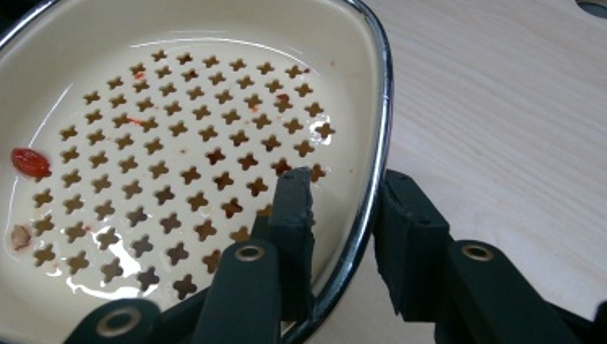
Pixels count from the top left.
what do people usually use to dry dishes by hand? A dish towel.
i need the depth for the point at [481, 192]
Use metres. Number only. 0.229
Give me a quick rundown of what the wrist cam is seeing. A cream-colored strainer-like container with cross-shaped holes and a shiny metallic rim sits on a pale wood-grain surface. It's wet, with a glossy red piece and some small reddish bits of residue inside. Two dark gripper fingers are positioned on either side of the rim.
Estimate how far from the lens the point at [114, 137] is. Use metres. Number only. 0.130
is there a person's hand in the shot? No, no hand visible.
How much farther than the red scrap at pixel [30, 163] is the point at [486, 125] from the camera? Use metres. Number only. 0.134
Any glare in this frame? Yes, there are bright reflections on the wet surface and the shiny rim.
